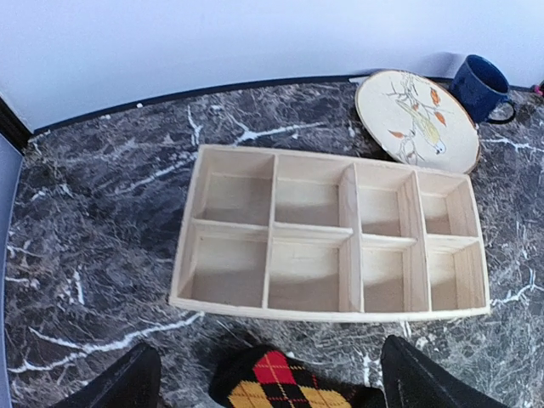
Question: If I'm looking through this camera, how far away is the spot at pixel <58, 48>? (in m)
Answer: 0.278

Question: If I'm looking through this camera, how far away is the spot at pixel <487, 67>? (in m)
Answer: 0.349

Question: If I'm looking through this camera, how far away is the spot at pixel <68, 302>? (in m)
Answer: 0.266

Question: If I'm looking through this camera, how far away is the spot at pixel <302, 153>? (in m)
Answer: 0.286

Question: If I'm looking through this camera, how far away is the spot at pixel <330, 288>? (in m)
Answer: 0.284

